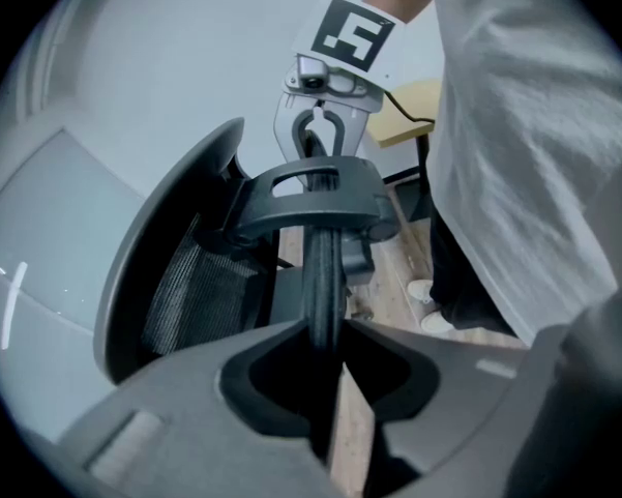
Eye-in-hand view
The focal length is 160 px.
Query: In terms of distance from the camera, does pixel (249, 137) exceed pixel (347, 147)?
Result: Yes.
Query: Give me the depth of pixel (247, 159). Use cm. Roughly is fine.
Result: 110
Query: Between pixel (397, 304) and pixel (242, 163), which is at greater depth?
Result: pixel (242, 163)
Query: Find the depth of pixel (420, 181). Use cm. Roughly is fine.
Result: 96
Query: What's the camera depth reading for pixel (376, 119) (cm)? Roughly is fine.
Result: 61
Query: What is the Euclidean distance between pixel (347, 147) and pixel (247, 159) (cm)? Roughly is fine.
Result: 123
